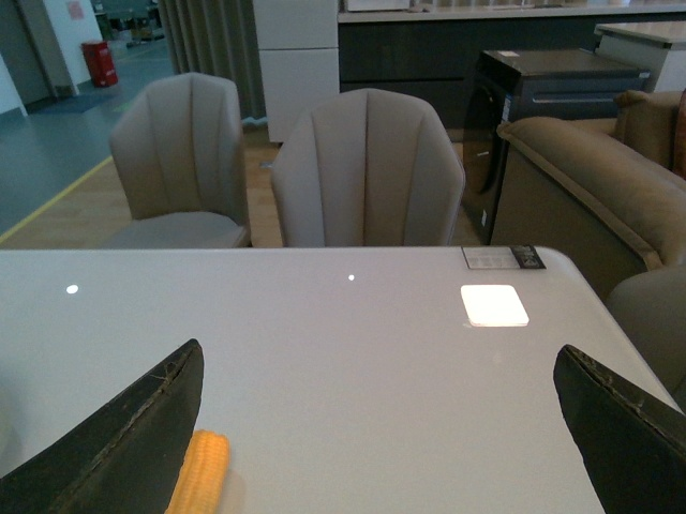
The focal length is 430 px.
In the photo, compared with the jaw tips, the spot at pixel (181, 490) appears lower.
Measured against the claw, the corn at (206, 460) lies left.
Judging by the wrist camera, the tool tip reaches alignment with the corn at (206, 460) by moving down.
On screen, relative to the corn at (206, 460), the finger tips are higher.
